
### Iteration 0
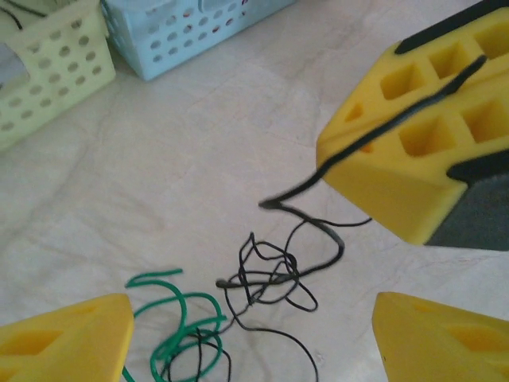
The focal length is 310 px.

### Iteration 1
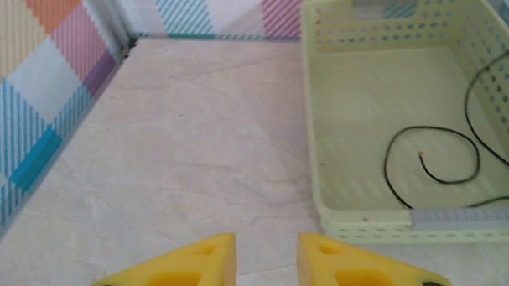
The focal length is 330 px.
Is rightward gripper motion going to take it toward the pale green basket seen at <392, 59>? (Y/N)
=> Y
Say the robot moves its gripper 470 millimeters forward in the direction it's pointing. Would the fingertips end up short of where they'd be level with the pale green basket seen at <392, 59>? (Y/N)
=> N
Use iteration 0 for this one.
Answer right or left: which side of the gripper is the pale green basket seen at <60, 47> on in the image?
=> Left
